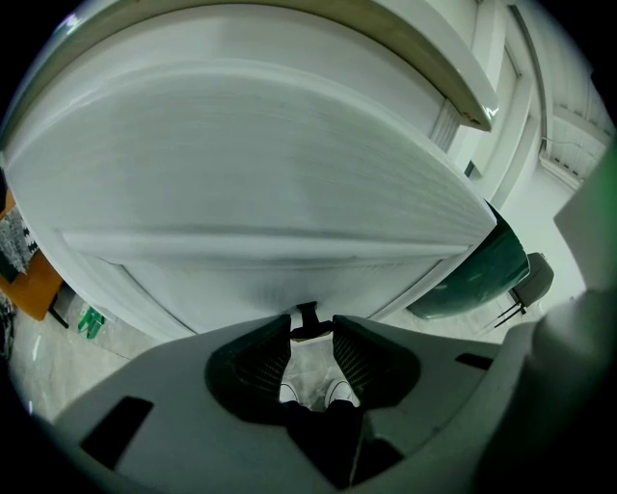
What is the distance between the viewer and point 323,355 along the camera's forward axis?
49.4 centimetres

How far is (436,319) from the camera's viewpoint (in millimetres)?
741

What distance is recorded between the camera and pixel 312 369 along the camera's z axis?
452 mm

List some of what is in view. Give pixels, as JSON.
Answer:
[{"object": "drawer", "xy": [192, 281]}, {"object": "small black handle", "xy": [305, 312]}]

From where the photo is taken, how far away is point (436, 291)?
60.6cm
